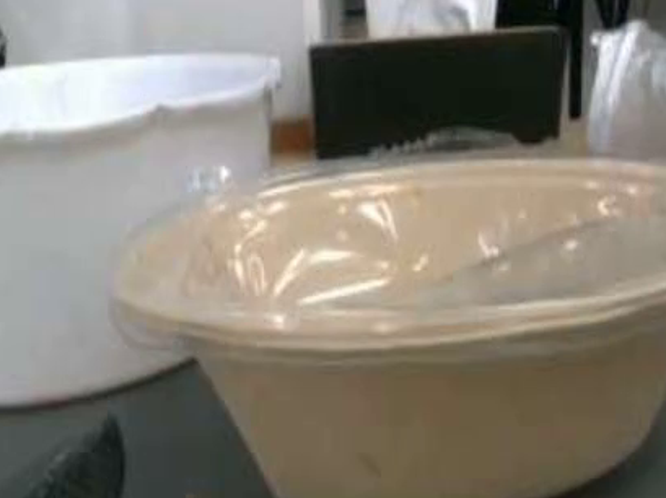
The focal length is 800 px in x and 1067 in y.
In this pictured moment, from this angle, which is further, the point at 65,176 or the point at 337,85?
the point at 337,85

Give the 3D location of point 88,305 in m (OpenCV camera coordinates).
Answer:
(-0.097, 0.018, 0.324)

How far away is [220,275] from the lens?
272 millimetres

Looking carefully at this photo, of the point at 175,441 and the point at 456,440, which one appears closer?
the point at 456,440

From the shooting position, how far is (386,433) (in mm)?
211

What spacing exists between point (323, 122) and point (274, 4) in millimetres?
123

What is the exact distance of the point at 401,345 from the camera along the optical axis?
0.182 meters

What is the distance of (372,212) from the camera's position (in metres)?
0.307

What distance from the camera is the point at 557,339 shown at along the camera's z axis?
7.28 inches

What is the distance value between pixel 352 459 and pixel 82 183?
147 mm

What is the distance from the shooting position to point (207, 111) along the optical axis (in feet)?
1.084

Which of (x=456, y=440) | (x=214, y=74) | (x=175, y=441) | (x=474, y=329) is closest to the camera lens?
(x=474, y=329)

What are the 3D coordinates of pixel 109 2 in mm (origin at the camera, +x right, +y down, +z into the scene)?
(-217, -179, 809)

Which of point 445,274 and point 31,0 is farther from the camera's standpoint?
point 31,0

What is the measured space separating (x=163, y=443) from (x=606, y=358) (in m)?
0.169

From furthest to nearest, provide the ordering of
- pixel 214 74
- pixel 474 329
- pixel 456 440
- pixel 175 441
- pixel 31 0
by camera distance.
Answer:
pixel 31 0 → pixel 214 74 → pixel 175 441 → pixel 456 440 → pixel 474 329

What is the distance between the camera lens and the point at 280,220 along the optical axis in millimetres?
299

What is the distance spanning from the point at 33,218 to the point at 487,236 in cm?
17.2

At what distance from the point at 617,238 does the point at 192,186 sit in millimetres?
167

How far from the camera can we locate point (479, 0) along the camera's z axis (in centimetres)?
74.5

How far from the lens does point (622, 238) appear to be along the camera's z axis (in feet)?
0.881

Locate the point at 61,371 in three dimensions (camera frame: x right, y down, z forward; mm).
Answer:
(-111, 38, 330)
